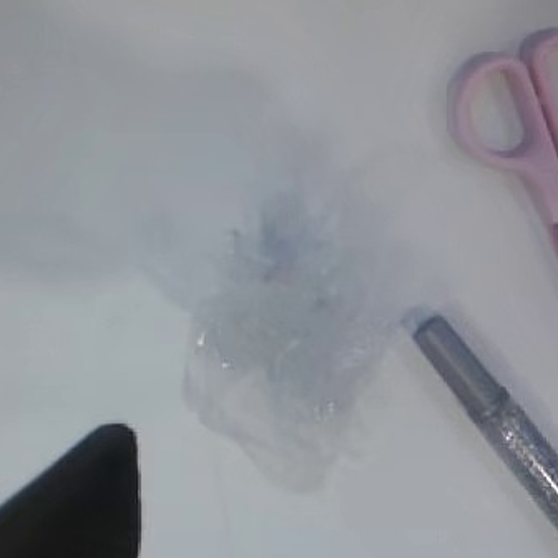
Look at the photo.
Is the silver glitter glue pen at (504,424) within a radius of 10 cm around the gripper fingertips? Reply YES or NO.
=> NO.
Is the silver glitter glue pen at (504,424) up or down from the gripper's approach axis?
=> Down.
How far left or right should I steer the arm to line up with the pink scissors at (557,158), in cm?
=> 6.3 cm to the right.
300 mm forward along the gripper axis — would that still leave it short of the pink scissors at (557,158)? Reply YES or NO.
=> NO.
